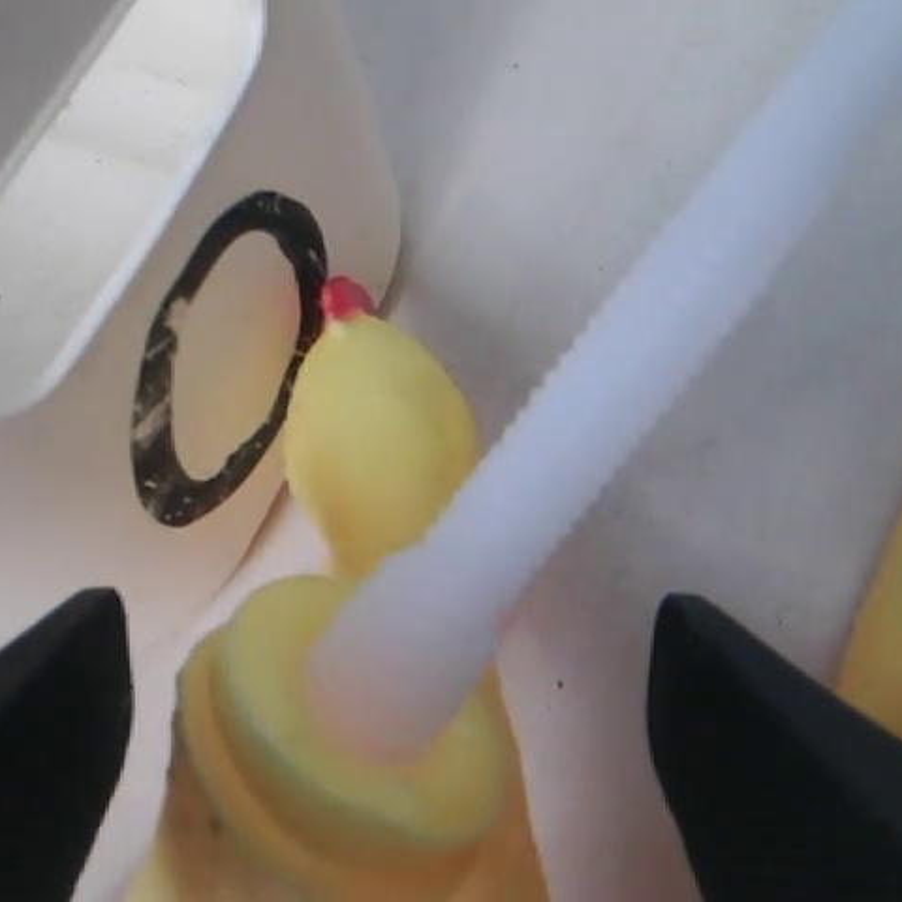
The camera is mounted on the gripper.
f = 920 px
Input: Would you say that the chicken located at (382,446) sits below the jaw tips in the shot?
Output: No.
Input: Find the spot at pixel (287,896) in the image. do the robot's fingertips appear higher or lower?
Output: Higher.
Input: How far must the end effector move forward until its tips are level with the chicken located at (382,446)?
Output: About 53 millimetres.
